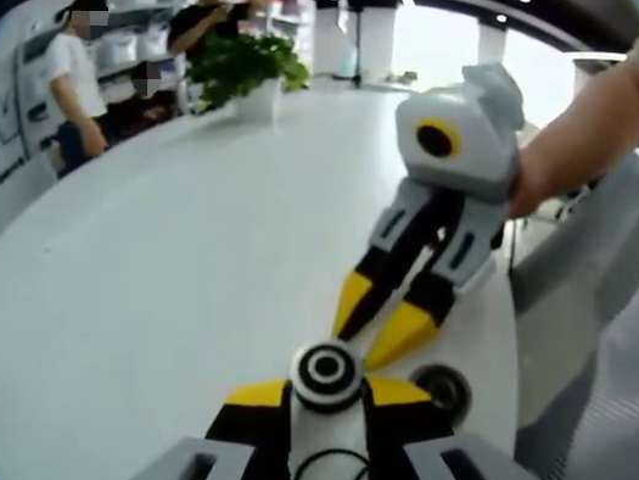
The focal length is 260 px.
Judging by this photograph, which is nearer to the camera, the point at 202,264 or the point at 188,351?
the point at 188,351

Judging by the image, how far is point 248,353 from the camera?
155mm

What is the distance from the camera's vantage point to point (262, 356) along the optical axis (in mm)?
154

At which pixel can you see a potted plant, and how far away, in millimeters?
(244, 72), 560 millimeters

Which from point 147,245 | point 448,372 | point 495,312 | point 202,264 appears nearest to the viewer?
point 448,372

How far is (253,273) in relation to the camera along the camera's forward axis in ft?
0.702

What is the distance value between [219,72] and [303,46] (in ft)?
11.121

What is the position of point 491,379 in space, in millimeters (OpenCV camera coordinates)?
(118, 93, 130)

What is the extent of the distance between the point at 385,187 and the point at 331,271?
177 mm

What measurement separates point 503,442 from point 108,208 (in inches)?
22.23

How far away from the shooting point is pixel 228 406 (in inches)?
2.97

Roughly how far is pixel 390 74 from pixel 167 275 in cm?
406.2

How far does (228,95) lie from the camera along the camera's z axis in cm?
61.0

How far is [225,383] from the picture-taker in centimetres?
13.7

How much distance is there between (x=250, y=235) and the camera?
25.7 centimetres

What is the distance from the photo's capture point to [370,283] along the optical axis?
0.517ft

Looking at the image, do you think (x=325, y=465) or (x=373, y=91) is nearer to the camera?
(x=325, y=465)

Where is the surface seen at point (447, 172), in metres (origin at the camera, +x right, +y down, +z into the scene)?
(0.078, -0.043, 0.142)
